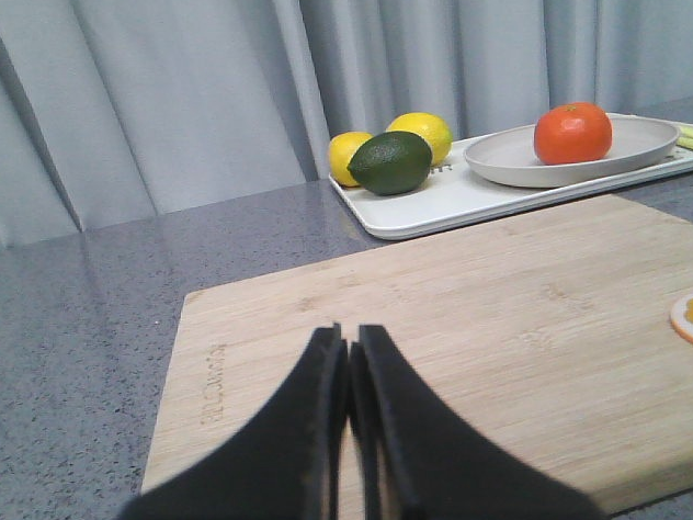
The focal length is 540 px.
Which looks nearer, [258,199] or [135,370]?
[135,370]

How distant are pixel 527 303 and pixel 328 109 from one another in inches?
18.93

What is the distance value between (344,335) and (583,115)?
0.351 meters

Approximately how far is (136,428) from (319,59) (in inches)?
20.71

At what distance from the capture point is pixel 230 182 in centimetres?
66.9

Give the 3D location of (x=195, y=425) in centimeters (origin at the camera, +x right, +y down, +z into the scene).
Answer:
(-6.6, 7.2, 24.0)

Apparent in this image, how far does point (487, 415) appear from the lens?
213mm

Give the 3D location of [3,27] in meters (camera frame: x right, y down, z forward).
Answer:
(-0.353, -0.239, 0.548)

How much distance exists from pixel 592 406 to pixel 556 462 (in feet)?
0.109

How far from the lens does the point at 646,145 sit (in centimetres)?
53.9

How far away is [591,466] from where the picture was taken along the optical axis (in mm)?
182

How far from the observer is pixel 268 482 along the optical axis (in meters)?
0.064

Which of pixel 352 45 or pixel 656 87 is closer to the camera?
pixel 352 45

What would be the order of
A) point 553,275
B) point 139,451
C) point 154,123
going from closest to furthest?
point 139,451, point 553,275, point 154,123

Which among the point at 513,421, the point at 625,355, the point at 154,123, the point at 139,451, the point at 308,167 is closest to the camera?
the point at 513,421

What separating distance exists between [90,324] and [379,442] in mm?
373

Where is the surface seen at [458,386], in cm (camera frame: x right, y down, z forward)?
(4.8, 5.4, 23.2)

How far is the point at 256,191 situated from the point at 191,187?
78mm

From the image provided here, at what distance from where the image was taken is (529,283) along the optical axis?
1.002ft

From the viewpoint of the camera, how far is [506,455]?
0.070 metres

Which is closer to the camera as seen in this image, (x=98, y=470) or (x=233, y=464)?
(x=233, y=464)

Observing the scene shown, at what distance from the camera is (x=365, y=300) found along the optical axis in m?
0.321

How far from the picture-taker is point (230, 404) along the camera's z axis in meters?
0.249
